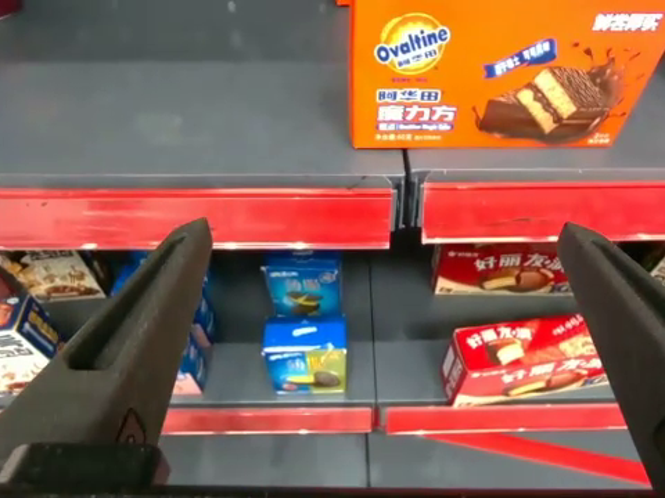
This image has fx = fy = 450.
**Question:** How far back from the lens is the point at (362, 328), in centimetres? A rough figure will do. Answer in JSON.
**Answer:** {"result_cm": 63}

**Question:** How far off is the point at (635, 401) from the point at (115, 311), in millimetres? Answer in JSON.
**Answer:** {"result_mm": 107}

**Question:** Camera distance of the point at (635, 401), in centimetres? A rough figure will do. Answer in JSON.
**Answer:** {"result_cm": 9}

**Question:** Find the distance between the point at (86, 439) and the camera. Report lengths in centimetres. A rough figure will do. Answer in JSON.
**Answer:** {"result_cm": 7}

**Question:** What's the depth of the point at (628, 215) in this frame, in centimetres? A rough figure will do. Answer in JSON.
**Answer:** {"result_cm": 29}

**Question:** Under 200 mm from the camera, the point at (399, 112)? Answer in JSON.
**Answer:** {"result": false}

